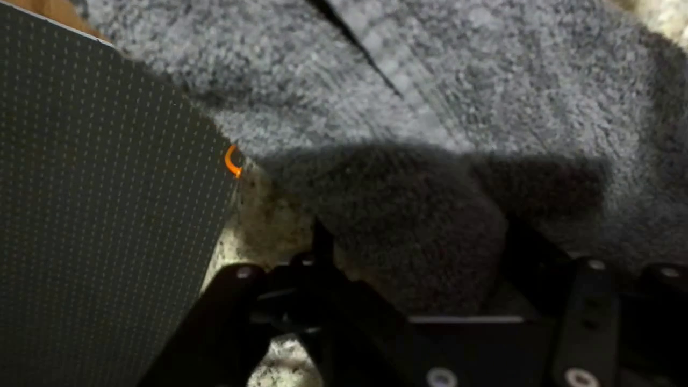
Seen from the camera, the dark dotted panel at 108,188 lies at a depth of 109.2 centimeters.
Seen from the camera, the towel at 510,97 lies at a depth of 12.7 centimeters.
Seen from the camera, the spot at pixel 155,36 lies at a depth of 10.1 centimeters.
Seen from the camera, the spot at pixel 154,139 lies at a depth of 103.4 centimeters.
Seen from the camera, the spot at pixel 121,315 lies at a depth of 129.3 centimeters.
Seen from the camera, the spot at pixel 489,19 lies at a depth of 12.0 centimeters.
